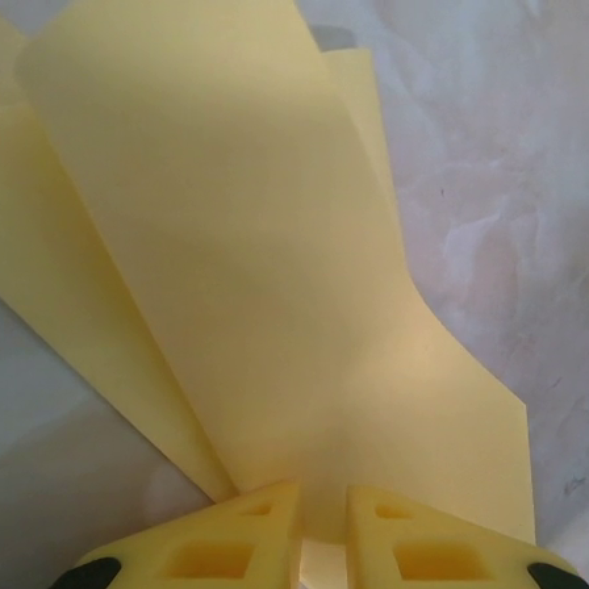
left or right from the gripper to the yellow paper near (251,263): left
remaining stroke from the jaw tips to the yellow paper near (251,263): 0.7cm
